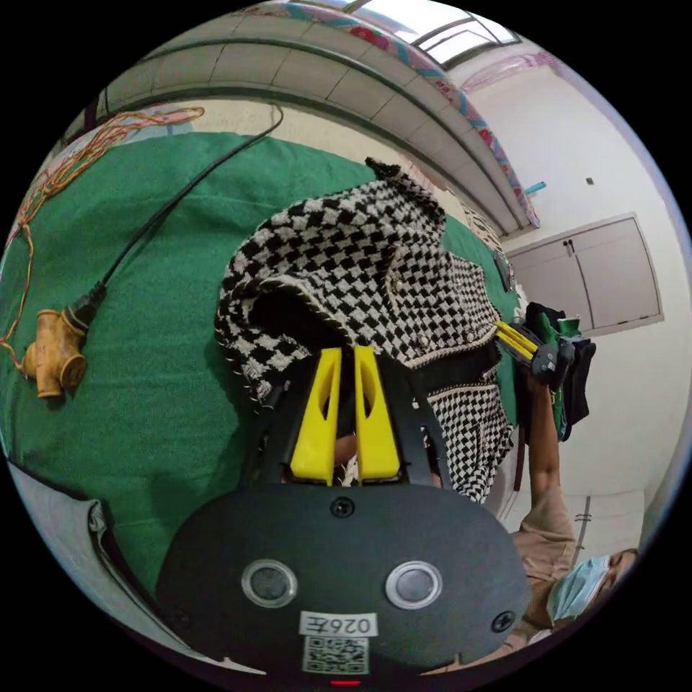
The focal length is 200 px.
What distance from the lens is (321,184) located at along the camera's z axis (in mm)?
259

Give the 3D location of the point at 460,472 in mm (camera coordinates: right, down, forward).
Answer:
(251, 267, 362)

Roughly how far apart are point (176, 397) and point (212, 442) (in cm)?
5.7

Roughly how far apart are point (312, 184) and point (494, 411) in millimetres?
644

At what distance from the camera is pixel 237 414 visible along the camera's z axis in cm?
18.3

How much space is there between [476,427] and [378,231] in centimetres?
45.1

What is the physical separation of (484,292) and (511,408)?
1.618 ft

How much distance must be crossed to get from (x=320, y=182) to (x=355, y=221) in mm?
151

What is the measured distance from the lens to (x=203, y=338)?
0.17m

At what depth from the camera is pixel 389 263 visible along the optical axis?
0.849 feet

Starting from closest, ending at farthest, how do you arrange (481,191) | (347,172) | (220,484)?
(220,484) → (347,172) → (481,191)

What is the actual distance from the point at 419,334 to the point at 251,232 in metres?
0.29

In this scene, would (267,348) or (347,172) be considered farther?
(347,172)

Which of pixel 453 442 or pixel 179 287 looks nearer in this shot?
pixel 179 287

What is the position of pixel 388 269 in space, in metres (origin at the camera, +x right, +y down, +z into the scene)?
(0.056, -0.114, 0.262)

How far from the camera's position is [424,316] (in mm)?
328

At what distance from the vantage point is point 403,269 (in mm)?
283

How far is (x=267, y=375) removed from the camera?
172 millimetres

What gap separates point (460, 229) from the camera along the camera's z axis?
0.54 metres

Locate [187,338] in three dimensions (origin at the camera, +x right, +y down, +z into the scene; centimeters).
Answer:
(-16.1, -1.4, 16.6)

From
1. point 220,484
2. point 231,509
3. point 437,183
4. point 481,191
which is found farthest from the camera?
point 481,191

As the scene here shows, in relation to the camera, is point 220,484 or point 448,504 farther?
point 220,484

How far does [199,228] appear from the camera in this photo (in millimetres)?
177
